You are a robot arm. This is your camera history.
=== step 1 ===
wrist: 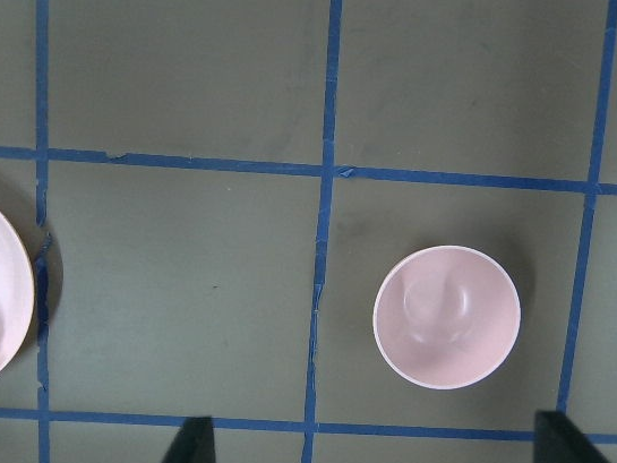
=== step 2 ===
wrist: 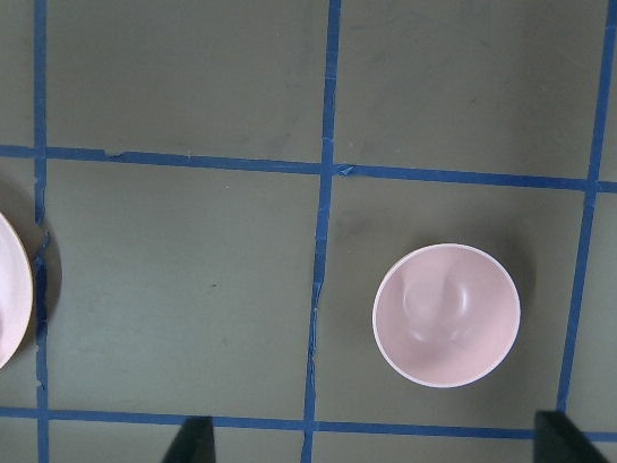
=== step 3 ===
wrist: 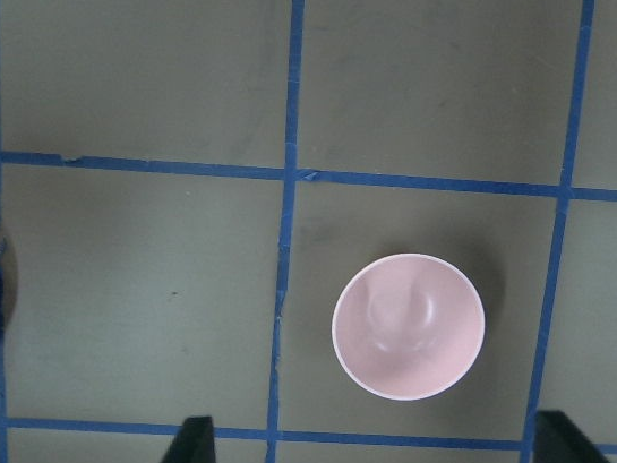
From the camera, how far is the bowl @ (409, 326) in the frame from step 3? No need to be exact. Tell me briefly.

Looks like 46 centimeters.

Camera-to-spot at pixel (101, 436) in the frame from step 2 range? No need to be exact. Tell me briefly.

Roughly 49 centimeters.

